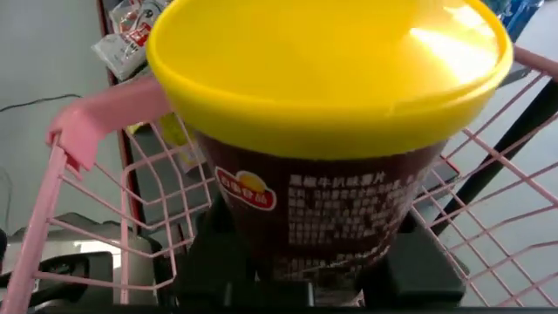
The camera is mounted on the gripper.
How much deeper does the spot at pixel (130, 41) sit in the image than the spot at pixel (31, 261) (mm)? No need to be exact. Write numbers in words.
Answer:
three hundred ninety-eight millimetres
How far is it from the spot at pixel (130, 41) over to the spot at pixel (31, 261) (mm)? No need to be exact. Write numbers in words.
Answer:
five hundred seven millimetres
